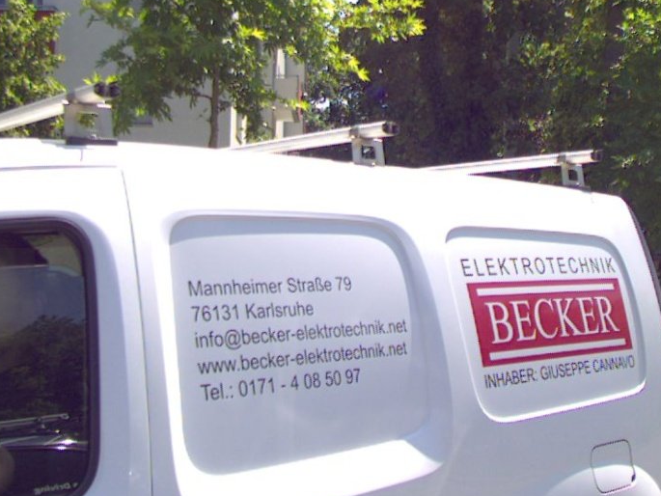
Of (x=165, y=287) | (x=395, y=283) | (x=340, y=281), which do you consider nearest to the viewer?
(x=165, y=287)

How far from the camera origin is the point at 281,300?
2231 mm

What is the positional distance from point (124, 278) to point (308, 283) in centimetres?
51

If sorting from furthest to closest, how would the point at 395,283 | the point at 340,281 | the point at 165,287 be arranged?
1. the point at 395,283
2. the point at 340,281
3. the point at 165,287

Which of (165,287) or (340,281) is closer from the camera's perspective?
(165,287)

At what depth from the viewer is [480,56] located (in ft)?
52.3

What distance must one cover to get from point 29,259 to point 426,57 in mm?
14675

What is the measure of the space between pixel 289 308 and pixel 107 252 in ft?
1.53

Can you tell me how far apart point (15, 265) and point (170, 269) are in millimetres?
382

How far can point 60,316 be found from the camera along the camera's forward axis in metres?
1.99

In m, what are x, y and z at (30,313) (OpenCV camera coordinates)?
(-0.64, 0.13, 2.04)

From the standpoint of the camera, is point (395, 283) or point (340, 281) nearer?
point (340, 281)

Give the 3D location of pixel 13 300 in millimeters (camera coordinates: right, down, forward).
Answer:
(-602, 96, 1808)

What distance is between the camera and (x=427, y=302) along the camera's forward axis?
2530 mm

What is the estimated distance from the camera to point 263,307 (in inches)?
85.6

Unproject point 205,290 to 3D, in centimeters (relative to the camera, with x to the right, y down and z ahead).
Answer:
(-28, 9, 209)

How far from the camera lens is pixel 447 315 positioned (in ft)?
8.35

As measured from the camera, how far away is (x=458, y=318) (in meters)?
2.57

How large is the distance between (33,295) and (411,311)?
97 centimetres

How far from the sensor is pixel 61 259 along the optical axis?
2051mm

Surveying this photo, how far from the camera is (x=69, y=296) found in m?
1.98

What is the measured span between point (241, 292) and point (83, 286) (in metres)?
0.36
